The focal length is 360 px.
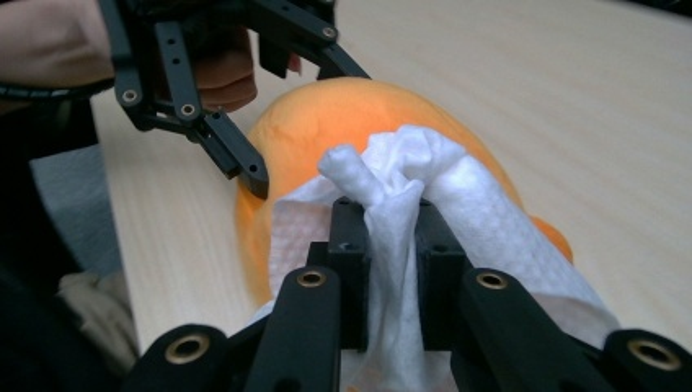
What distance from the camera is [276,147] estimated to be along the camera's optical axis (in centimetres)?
13.8

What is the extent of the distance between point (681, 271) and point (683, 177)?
85 mm

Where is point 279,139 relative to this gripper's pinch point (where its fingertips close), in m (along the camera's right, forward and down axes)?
(-0.034, 0.026, -0.028)

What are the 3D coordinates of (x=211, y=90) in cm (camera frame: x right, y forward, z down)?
(-7.6, 20.1, -6.0)

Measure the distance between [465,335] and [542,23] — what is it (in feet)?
1.540

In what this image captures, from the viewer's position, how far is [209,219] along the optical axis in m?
0.259

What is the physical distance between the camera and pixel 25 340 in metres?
0.260

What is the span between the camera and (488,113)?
1.024 ft

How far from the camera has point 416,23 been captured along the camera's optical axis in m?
0.447

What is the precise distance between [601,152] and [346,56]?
0.724 feet

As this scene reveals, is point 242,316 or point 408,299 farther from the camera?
point 242,316

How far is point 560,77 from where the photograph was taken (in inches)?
13.35

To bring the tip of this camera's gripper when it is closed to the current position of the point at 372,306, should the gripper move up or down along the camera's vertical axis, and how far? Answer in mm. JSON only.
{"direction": "down", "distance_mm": 19}

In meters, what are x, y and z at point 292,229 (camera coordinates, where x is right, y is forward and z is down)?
(-0.016, 0.108, 0.010)

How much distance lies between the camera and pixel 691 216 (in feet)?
0.734

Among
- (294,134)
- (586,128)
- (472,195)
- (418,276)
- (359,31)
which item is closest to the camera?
(418,276)

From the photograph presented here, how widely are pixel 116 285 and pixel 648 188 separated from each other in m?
0.456

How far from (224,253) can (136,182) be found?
0.120 metres

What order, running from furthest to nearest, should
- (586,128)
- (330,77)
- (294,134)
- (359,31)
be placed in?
(359,31), (586,128), (330,77), (294,134)

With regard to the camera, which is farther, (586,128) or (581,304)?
(586,128)

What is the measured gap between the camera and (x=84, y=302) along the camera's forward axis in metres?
0.326

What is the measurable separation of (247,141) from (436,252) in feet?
0.304

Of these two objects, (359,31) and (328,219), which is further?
(359,31)

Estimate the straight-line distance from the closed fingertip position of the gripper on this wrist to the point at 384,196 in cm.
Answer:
2.2

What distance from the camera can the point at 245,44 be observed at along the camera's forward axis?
194 millimetres

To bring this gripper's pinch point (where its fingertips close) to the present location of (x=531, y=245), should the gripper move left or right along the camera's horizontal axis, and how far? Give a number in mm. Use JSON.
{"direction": "right", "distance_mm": 41}

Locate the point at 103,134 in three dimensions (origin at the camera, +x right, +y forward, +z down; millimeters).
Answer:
(-236, 343, -59)
